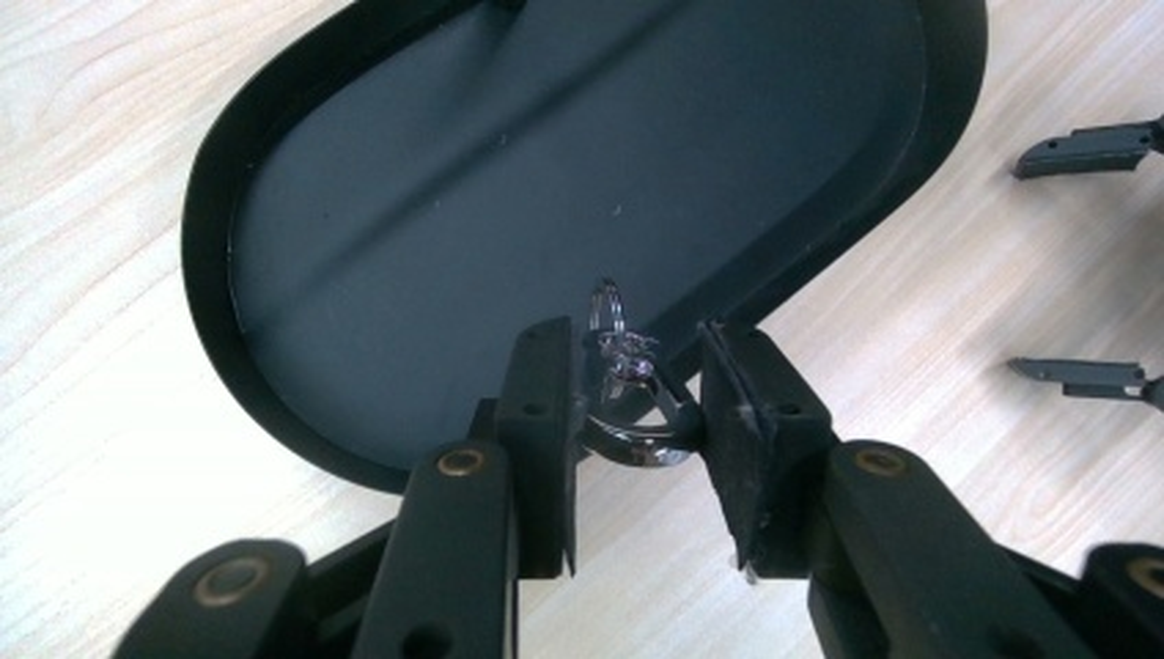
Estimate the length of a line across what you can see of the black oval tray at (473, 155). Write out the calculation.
Physical size: about 22.6 cm
Edge pixels: (185, 245), (849, 245)
Size in pixels = 849 - 185 = 664 px
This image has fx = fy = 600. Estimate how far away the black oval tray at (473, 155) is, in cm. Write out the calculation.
Distance from the camera = focal length * physical size / size in pixels = 600 * 22.6 / 664 = 20.4 cm
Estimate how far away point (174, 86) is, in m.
0.194
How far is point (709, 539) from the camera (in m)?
0.226
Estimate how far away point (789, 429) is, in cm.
7.4
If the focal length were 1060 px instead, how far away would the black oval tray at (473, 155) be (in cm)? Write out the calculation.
Distance from the camera = focal length * physical size / size in pixels = 1060 * 22.6 / 664 = 36.1 cm
